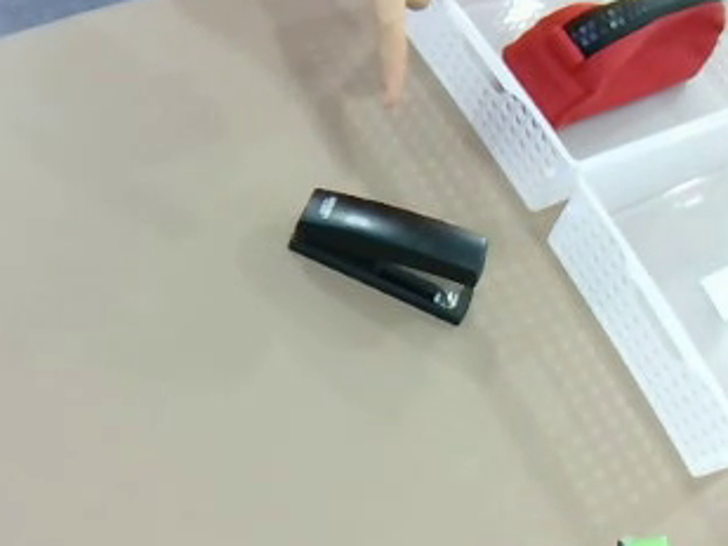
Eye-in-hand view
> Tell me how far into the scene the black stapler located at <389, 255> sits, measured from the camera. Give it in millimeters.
505 mm.
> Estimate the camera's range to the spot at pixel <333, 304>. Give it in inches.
20.7 in.
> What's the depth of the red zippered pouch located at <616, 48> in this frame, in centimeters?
57.0 cm.
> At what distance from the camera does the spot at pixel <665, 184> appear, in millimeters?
633 mm.
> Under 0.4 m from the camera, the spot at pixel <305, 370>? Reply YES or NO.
NO.
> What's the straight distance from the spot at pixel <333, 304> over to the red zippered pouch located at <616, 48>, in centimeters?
26.8 cm.
